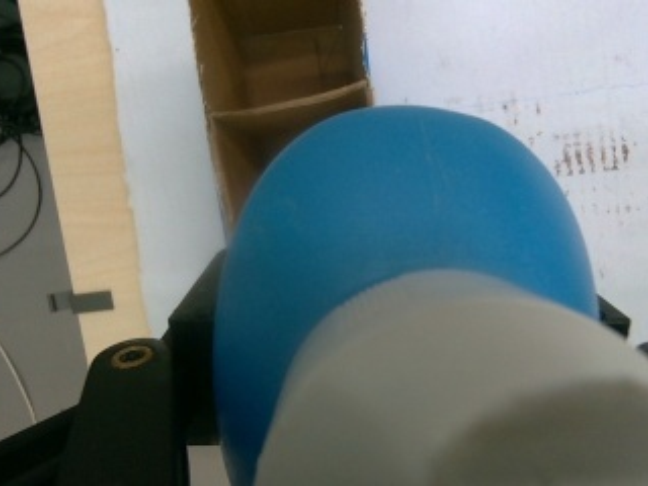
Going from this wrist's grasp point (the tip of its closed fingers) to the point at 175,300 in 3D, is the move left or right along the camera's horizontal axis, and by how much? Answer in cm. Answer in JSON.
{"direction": "left", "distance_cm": 16.6}

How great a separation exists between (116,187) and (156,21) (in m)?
0.17

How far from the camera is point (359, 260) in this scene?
8.0 centimetres

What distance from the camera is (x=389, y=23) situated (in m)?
0.41

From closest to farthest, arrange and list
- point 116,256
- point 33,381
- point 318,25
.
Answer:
point 318,25
point 116,256
point 33,381

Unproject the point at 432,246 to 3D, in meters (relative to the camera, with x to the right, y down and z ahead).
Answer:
(0.020, 0.001, 0.080)

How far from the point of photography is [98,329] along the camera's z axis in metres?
0.48

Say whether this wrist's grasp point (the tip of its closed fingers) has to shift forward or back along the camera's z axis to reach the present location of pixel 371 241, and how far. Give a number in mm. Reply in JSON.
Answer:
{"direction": "back", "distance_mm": 32}

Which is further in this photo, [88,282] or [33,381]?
[33,381]

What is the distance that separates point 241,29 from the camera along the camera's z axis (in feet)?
1.27

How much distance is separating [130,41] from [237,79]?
14.0cm

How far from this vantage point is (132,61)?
16.95 inches

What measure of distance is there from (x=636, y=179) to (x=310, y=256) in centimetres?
47.3

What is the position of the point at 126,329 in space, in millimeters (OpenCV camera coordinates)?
(-211, 92, 474)

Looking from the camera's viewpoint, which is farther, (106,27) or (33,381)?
(33,381)

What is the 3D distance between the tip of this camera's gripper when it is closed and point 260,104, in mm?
338

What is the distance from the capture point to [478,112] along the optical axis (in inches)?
16.50

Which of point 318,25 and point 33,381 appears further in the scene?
point 33,381

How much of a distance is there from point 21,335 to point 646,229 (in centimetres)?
142.6

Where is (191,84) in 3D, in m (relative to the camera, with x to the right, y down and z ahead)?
(-0.129, -0.155, 0.432)

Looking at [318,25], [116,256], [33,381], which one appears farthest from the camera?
[33,381]

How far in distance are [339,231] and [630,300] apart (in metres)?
0.49

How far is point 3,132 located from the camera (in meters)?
1.15

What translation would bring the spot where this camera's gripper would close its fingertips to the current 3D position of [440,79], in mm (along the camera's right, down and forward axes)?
(100, -164, 305)

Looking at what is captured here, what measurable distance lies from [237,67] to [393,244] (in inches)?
13.71

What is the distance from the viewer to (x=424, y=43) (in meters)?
0.41

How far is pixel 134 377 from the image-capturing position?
0.08m
